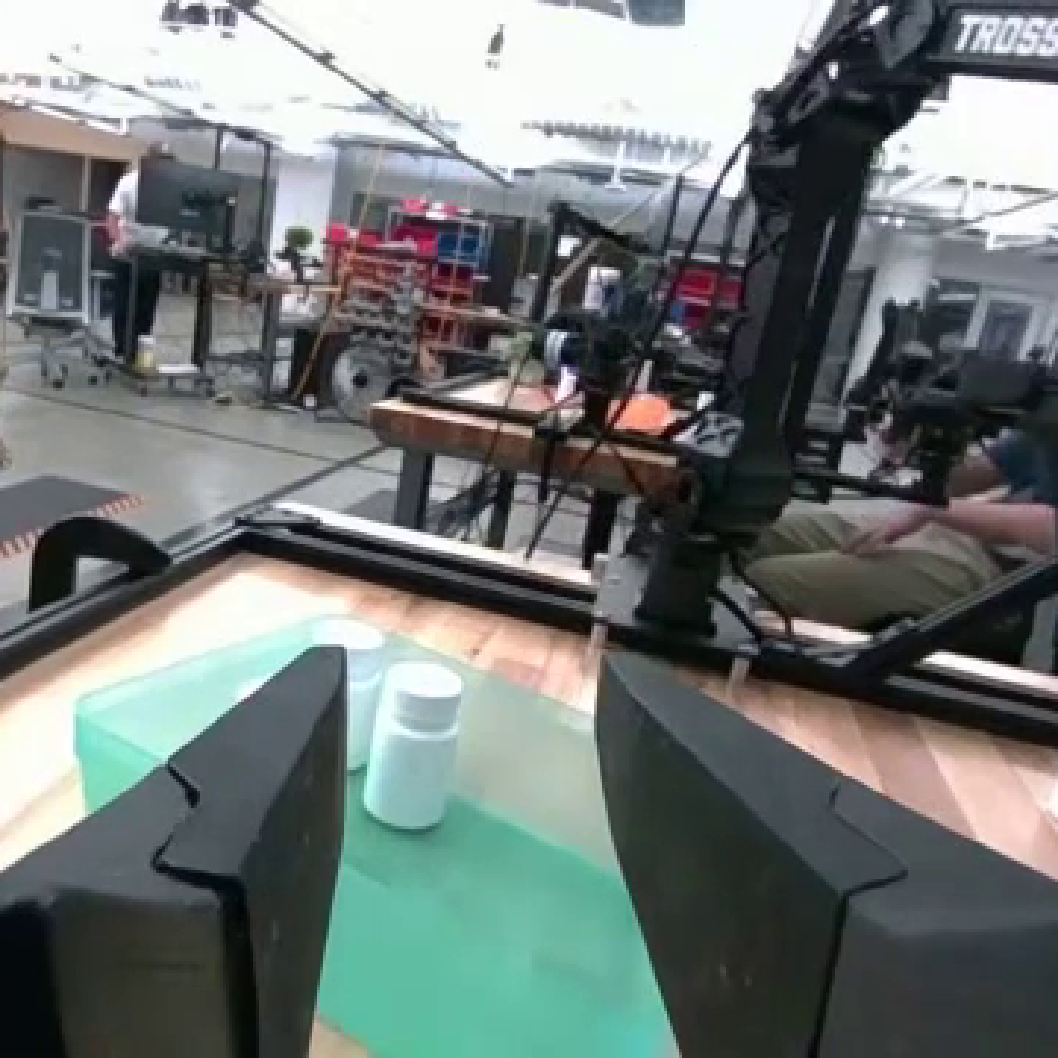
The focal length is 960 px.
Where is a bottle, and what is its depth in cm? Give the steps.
Location: (421, 709)
Endpoints: (399, 828), (431, 664)
Apparent size = √((431 − 399)² + (828 − 664)²) = 167 px
True size ≈ 8.2 cm
Distance = focal length × true size / apparent size = 960 × 8.2 / 167 = 47.1 cm
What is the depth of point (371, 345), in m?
4.949
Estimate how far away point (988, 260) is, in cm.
438.7
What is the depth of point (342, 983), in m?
0.335
